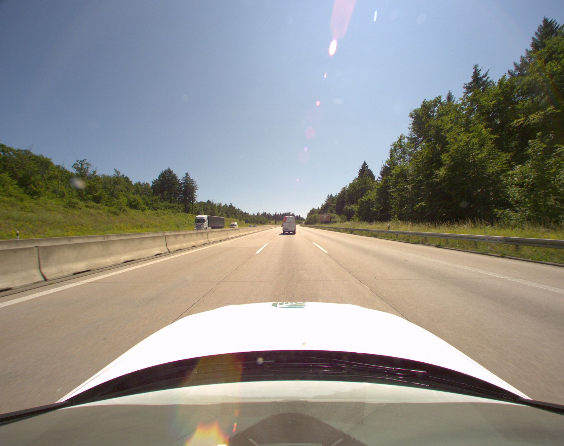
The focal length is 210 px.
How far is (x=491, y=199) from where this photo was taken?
60.4 feet

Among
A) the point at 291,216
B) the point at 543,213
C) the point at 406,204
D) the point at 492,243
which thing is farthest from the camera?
the point at 406,204

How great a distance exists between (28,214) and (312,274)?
4177 cm

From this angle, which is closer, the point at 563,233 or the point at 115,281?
the point at 115,281

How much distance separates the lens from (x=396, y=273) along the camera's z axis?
6161mm

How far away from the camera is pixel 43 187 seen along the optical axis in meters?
58.4

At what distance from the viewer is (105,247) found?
8.10 metres

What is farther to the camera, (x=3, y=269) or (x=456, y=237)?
(x=456, y=237)

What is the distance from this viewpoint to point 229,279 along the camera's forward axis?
581 cm

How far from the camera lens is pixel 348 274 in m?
6.26

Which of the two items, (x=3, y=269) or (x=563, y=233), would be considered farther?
(x=563, y=233)

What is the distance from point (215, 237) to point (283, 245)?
8097mm

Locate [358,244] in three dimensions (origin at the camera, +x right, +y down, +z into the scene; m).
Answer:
(5.00, 1.56, 14.60)

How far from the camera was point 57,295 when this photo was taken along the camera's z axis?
15.1ft

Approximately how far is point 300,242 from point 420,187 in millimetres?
26422

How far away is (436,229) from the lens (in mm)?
15516

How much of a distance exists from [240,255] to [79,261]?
224 inches

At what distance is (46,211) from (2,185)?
26.8m

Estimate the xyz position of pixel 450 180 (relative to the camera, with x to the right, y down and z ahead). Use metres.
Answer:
(16.82, -4.15, 21.57)

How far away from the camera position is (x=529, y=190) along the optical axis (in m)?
12.7

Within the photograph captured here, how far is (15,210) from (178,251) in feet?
110

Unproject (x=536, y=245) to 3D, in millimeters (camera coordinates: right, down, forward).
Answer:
(9726, 911, 8203)

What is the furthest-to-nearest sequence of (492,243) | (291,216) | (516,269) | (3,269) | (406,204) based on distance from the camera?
(406,204) → (291,216) → (492,243) → (516,269) → (3,269)
